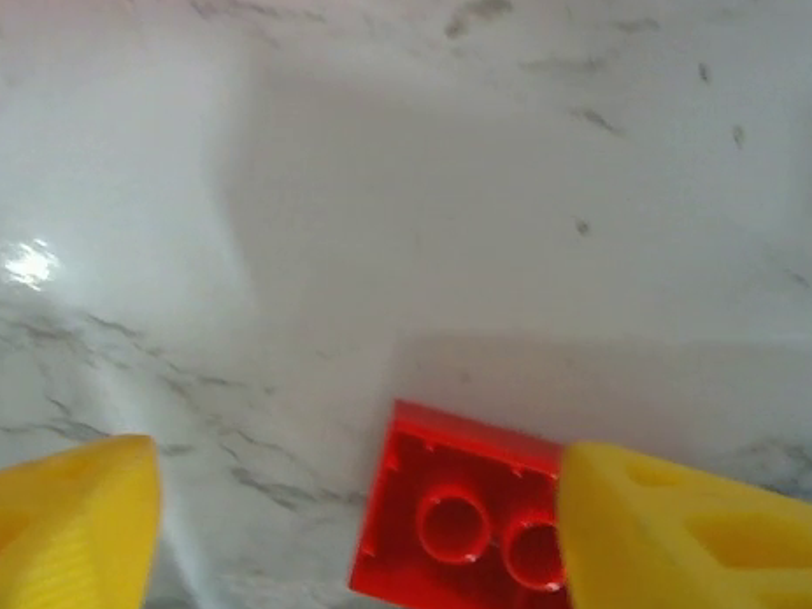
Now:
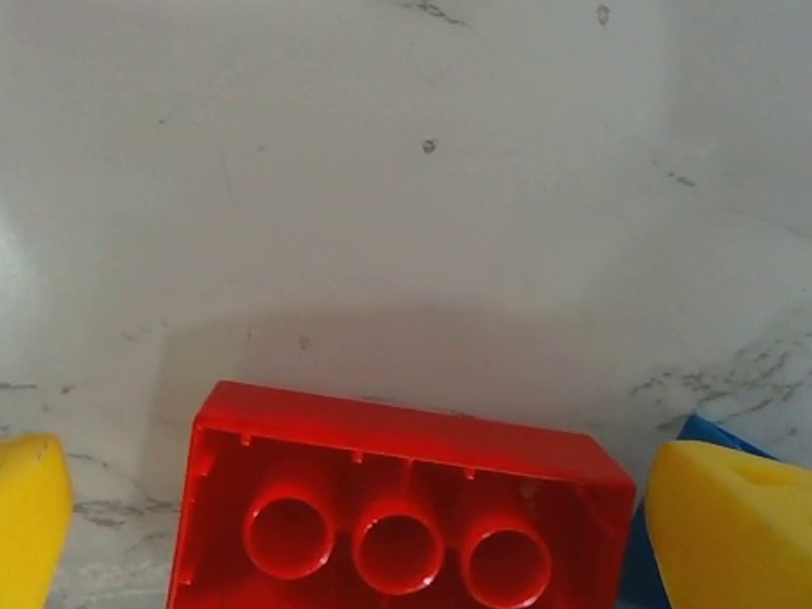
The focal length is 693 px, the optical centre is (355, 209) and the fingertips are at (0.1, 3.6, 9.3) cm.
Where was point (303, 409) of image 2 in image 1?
[466, 428]
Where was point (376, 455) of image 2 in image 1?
[531, 471]
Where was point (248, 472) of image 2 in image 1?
[423, 471]
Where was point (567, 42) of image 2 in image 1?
[706, 154]
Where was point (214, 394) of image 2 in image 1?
[395, 407]
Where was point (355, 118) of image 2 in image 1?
[524, 199]
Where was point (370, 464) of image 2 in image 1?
[525, 478]
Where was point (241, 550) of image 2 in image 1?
[414, 535]
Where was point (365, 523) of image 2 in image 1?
[516, 525]
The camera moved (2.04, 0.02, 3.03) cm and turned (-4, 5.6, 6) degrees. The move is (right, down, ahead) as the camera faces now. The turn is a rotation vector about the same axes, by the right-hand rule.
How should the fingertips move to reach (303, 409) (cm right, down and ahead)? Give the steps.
In image 1: (466, 428)
Lens distortion: small
Corrected for the turn = (466, 428) rotated by (4, -5.6, -6) degrees = (415, 365)
Shift in x = 415 - 303 = 112 px
Pixels from centre = 415 - 355 = 60 px
Depth = (focal length * move right - pixels from centre * move ahead) / shift = (693 * 2.04 - 60 * 3.03) / 112 = (1413.72 - 181.8) / 112 = 1231.92 / 112 = 11.0 cm
Right of the camera = (x - centre x) * depth / focal length = (303 - 355) * 11.0 / 693 = -0.8 cm
Down from the camera = (y - centre y) * depth / focal length = (409 - 209) * 11.0 / 693 = 3.2 cm
From the fingertips = (right, down, depth) - fingertips = (-0.8, 3.2, 11.0) - (0.1, 3.6, 9.3) = (-0.9, -0.4, 1.7) cm
Would closing now pinch that exact spot? no
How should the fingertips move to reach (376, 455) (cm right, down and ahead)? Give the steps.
In image 1: (531, 471)
Lens distortion: small
Corrected for the turn = (531, 471) rotated by (4, -5.6, -6) degrees = (480, 397)
Shift in x = 480 - 376 = 104 px
Pixels from centre = 480 - 355 = 125 px
Depth = (focal length * move right - pixels from centre * move ahead) / shift = (693 * 2.04 - 125 * 3.03) / 104 = (1413.72 - 378.75) / 104 = 1034.97 / 104 = 10.0 cm
Right of the camera = (x - centre x) * depth / focal length = (376 - 355) * 10.0 / 693 = 0.3 cm
Down from the camera = (y - centre y) * depth / focal length = (455 - 209) * 10.0 / 693 = 3.5 cm
From the fingertips = (right, down, depth) - fingertips = (0.3, 3.5, 10.0) - (0.1, 3.6, 9.3) = (0.2, -0.1, 0.7) cm
Would closing now pinch that exact spot? maybe
